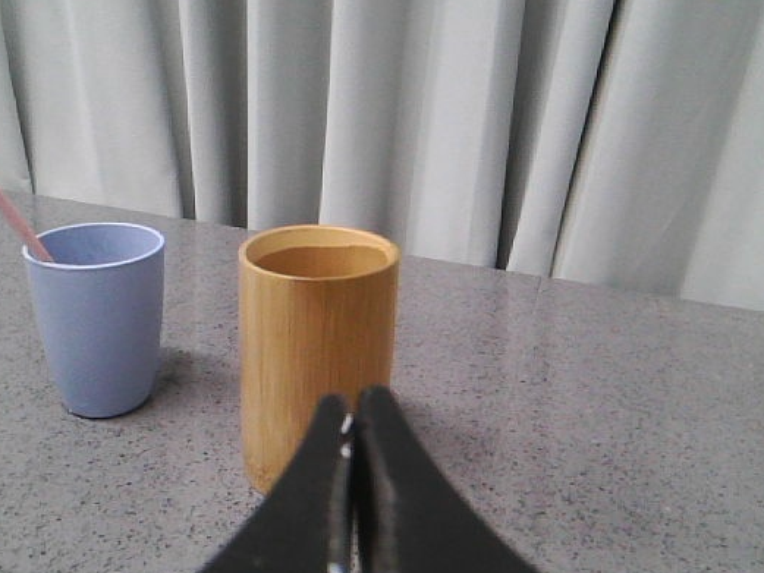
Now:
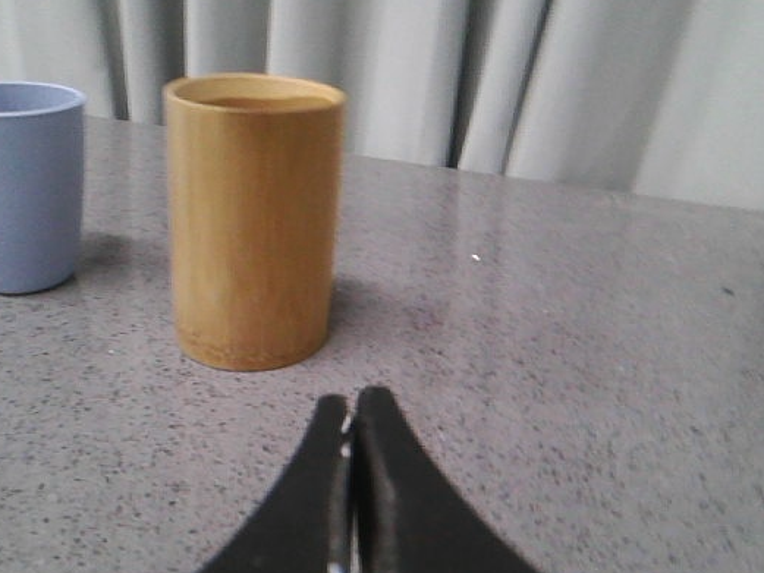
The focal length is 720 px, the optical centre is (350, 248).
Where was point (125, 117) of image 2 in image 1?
[191, 216]
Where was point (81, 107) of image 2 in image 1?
[162, 250]
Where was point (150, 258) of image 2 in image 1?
[219, 377]
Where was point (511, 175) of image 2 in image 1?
[559, 277]
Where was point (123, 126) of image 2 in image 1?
[190, 226]
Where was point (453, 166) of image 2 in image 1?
[502, 267]
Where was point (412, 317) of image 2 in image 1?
[464, 446]
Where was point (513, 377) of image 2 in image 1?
[563, 518]
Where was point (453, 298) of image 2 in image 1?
[503, 423]
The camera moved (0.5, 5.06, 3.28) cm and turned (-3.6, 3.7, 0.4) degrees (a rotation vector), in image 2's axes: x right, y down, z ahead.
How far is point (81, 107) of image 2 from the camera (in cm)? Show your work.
In image 1: (162, 250)
Lens distortion: small
With the camera's turn undone = (162, 250) rotated by (3.6, -3.7, -0.4) degrees = (111, 206)
Disparity in y = 206 - 107 = 99 px
Pixels from centre = 206 - 248 = -42 px
Depth = (focal length × move down - pixels from centre × move ahead) / disparity = (720 × 5.06 - (-42) × 3.28) / 99 = (3643.2 - (-137.76)) / 99 = 3780.96 / 99 = 38.2 cm
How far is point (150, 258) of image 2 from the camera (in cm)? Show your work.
In image 1: (219, 377)
Lens distortion: small
With the camera's turn undone = (219, 377) rotated by (3.6, -3.7, -0.4) degrees = (173, 333)
Disparity in y = 333 - 258 = 75 px
Pixels from centre = 333 - 248 = 85 px
Depth = (focal length × move down - pixels from centre × move ahead) / disparity = (720 × 5.06 - 85 × 3.28) / 75 = (3643.2 - 278.8) / 75 = 3364.4 / 75 = 44.9 cm
